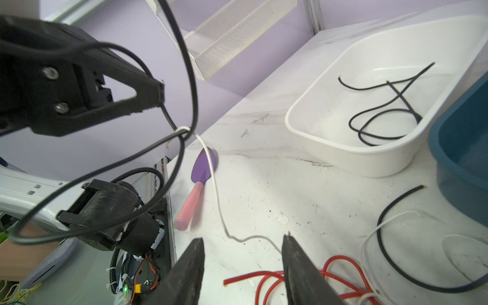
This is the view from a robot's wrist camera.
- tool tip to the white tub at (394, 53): 38.8 cm.
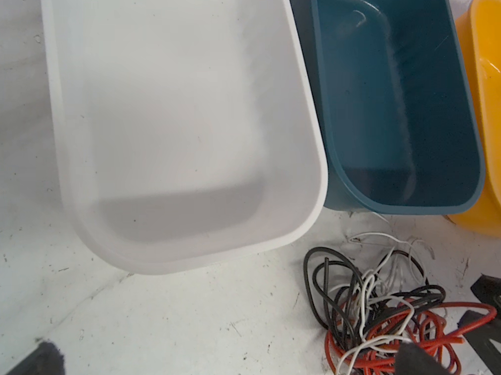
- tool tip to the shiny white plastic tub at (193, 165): 17.8 cm.
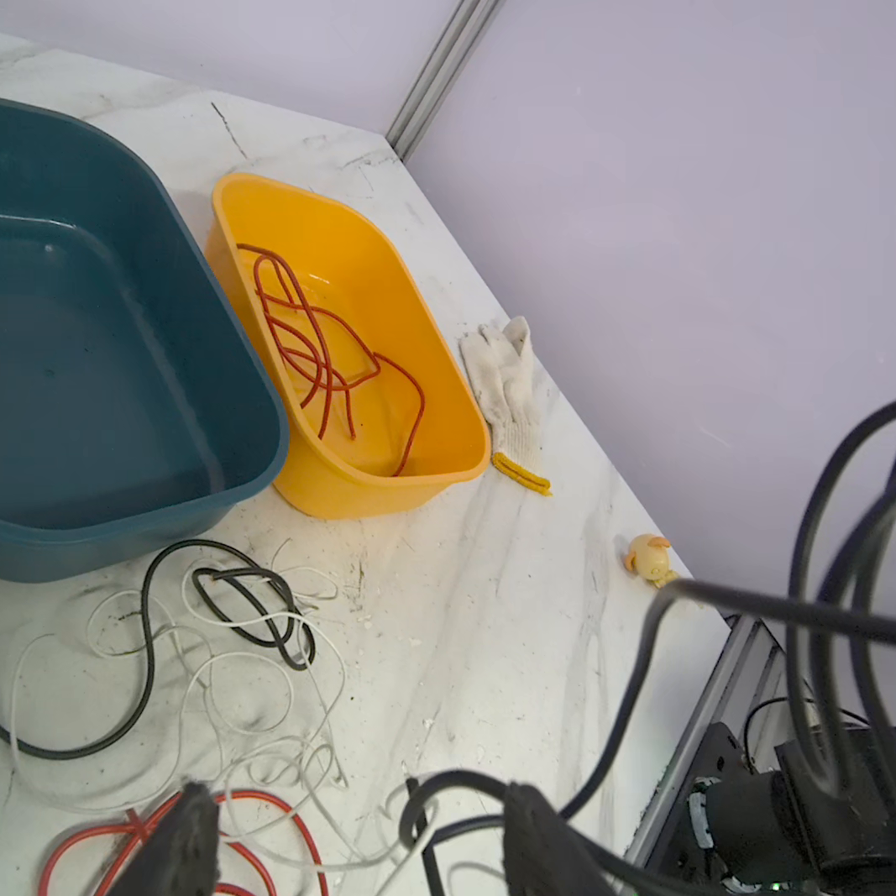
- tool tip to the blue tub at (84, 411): 28.4 cm.
